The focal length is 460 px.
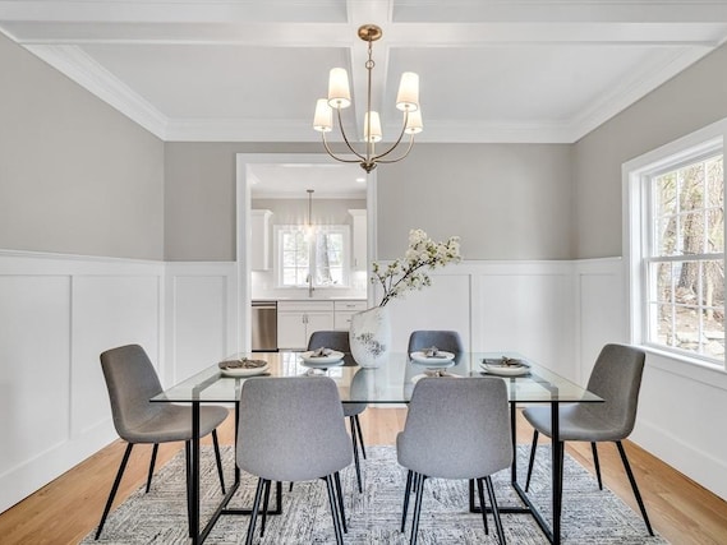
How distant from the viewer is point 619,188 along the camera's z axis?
11.3ft

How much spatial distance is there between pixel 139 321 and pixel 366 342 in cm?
221

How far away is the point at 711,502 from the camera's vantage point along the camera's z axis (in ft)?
7.77

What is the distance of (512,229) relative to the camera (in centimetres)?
421

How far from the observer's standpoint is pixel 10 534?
2186mm

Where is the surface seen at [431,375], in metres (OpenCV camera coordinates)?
(0.31, 0.47, 2.09)

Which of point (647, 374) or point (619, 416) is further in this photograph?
point (647, 374)

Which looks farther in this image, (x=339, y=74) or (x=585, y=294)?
(x=585, y=294)

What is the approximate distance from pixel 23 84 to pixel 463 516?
10.7 ft

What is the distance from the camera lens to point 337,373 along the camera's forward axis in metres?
2.37

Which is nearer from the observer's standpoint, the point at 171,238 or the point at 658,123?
the point at 658,123

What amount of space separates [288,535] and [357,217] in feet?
18.5

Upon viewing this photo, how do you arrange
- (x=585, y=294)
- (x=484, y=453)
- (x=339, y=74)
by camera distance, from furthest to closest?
1. (x=585, y=294)
2. (x=339, y=74)
3. (x=484, y=453)

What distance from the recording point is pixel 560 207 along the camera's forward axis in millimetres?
4218

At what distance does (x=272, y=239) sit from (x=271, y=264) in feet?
1.38

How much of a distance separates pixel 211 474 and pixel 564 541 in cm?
199

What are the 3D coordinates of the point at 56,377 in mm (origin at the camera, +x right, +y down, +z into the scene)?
(-1839, 629, 2811)

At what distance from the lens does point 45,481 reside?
2.69m

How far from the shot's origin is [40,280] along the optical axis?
105 inches

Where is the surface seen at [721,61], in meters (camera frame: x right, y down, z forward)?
(1.93, -1.14, 2.43)

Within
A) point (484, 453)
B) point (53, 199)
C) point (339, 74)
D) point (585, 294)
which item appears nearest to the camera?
point (484, 453)

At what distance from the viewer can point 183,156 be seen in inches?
164

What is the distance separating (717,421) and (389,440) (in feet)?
6.58
